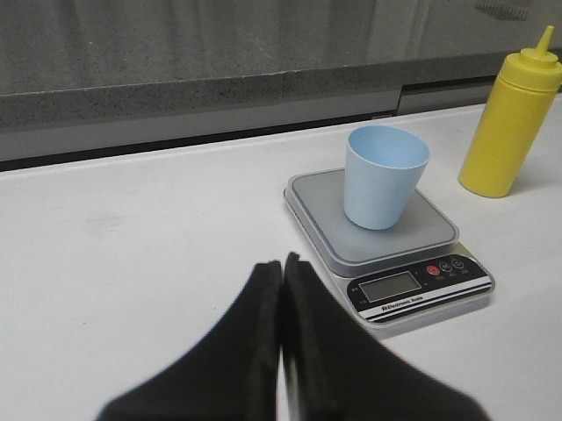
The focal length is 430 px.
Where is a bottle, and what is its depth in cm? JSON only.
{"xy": [528, 82], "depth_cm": 43.6}
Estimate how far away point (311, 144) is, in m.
0.623
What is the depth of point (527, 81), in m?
0.436
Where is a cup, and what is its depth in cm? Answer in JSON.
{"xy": [387, 158], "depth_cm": 43.1}
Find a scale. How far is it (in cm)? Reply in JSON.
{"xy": [407, 276], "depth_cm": 39.8}
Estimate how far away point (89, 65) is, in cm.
54.9
